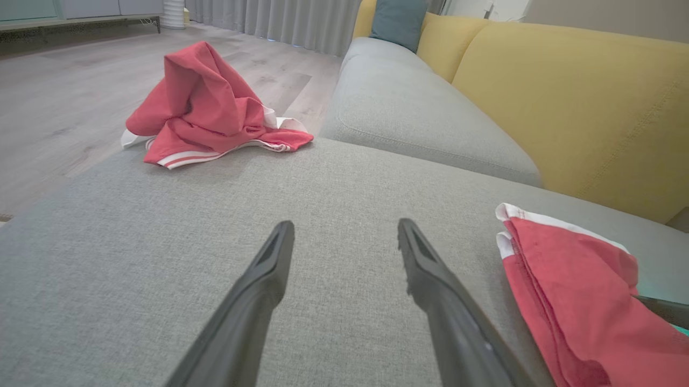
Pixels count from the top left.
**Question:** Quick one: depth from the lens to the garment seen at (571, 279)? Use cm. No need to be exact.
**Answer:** 19 centimeters

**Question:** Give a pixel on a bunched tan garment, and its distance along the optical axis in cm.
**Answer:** The camera can't see the bunched tan garment from here.

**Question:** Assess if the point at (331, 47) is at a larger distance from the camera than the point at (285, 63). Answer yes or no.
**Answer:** yes

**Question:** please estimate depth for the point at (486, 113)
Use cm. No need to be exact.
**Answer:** 102 centimeters

